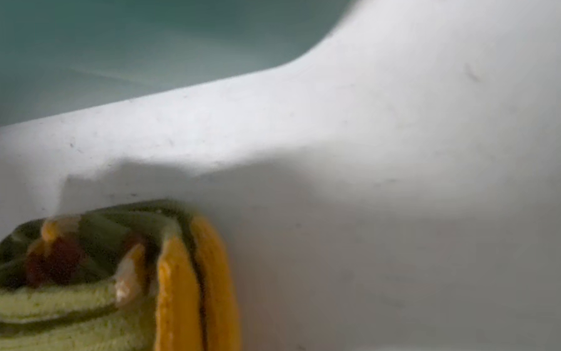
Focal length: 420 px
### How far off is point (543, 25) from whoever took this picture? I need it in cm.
8.2 centimeters.

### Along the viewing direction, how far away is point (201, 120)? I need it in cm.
11.7 centimeters.

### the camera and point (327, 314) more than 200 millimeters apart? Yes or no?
No.

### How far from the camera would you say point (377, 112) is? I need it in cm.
9.4 centimeters.

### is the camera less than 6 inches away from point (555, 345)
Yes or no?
Yes.

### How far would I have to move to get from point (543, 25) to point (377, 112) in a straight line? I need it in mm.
29 millimeters.

